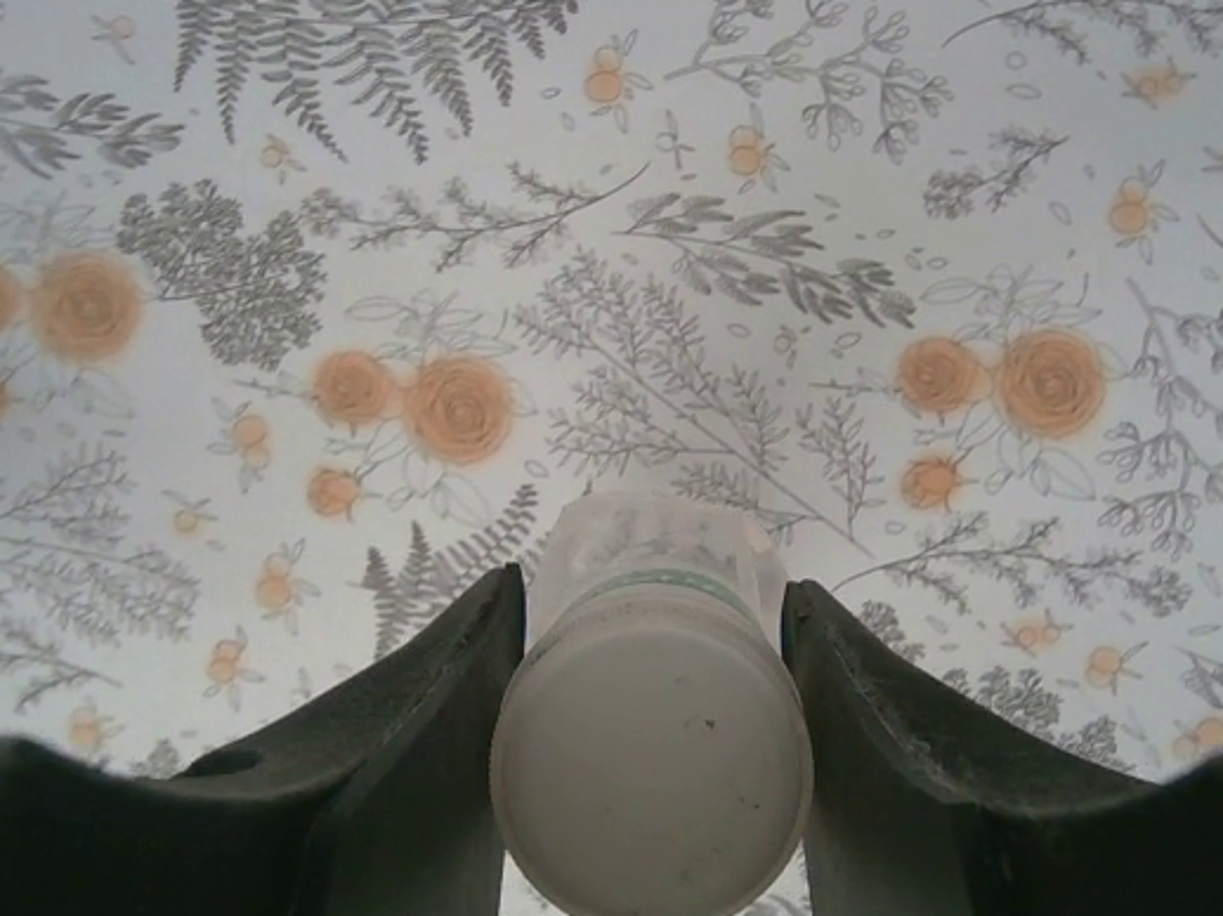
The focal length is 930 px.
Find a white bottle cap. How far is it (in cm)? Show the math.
Position in the image: (650, 756)
Endpoints: (492, 761), (811, 761)
Size in the image = 811 - 492 = 319 px
True size ≈ 3.9 cm
Depth = focal length · true size / size in the image = 930 · 3.9 / 319 = 11.4 cm
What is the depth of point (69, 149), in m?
0.34
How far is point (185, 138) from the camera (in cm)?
34.3
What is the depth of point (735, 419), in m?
0.34
